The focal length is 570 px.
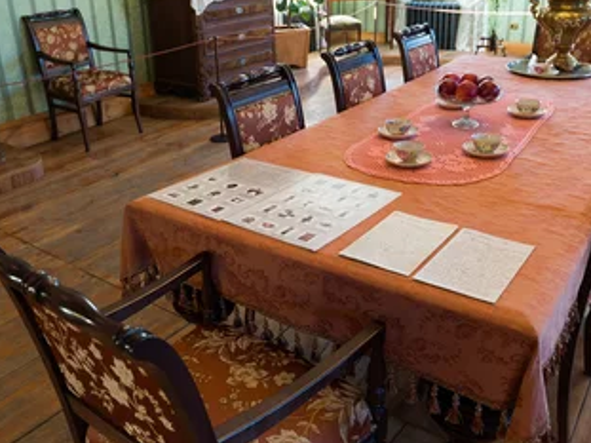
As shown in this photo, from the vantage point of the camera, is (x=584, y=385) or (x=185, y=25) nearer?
(x=584, y=385)

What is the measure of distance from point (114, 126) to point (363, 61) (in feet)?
9.07

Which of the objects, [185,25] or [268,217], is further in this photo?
[185,25]

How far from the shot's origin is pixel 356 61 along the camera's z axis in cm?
276

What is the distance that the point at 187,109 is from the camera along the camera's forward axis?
492 cm

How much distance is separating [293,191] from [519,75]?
1819mm

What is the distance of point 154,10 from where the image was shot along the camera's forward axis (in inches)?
197

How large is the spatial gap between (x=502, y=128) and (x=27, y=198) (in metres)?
2.82

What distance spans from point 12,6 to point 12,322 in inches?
111

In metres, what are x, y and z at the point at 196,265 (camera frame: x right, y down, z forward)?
(-0.25, 0.11, 1.47)

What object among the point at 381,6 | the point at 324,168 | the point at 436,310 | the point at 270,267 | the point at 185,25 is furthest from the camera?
the point at 381,6

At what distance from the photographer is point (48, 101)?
174 inches

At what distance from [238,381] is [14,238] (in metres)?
2.22

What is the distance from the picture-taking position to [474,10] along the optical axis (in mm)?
6749

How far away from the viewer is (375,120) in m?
2.26

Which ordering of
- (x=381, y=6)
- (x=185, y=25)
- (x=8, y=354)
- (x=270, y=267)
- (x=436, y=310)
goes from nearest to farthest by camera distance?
(x=436, y=310)
(x=270, y=267)
(x=8, y=354)
(x=185, y=25)
(x=381, y=6)

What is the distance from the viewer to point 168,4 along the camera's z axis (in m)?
4.86

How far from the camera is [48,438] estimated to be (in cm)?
183

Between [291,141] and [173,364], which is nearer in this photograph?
[173,364]

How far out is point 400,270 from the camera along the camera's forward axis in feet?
4.00

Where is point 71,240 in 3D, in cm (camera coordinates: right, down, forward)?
(-117, 10, 301)

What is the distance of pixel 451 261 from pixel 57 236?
241 centimetres

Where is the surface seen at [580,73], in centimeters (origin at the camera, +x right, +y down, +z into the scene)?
(141, -73, 280)
